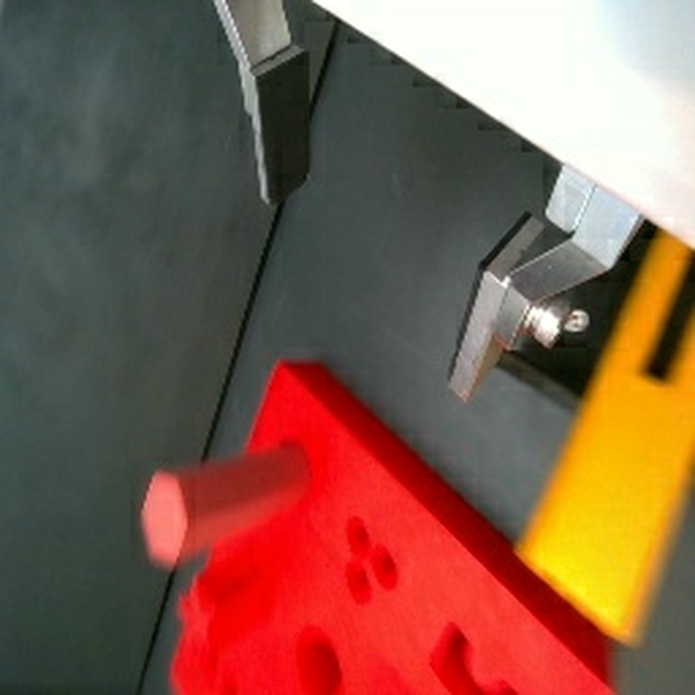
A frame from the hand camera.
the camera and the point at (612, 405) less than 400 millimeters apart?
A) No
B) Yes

B)

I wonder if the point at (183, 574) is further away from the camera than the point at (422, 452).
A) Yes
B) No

A)

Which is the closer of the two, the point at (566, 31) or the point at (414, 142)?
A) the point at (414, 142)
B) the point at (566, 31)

B)

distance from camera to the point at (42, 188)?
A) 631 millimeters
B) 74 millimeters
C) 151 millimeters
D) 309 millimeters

D)

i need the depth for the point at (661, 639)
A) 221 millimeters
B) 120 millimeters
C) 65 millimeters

A)

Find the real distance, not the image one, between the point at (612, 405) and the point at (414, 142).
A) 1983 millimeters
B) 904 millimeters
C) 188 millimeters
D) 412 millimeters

C)

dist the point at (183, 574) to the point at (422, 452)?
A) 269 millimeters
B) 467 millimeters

A)

